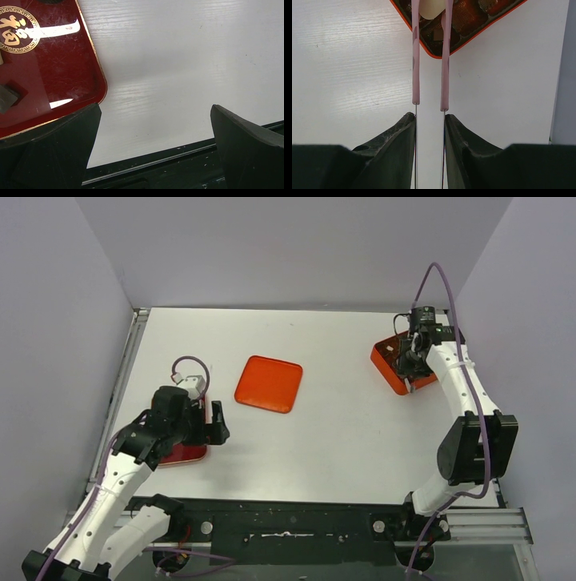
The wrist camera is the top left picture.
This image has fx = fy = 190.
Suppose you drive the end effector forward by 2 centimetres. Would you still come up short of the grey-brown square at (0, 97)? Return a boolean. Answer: true
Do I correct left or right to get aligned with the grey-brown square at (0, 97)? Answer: left
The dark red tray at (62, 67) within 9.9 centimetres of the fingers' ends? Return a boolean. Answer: false
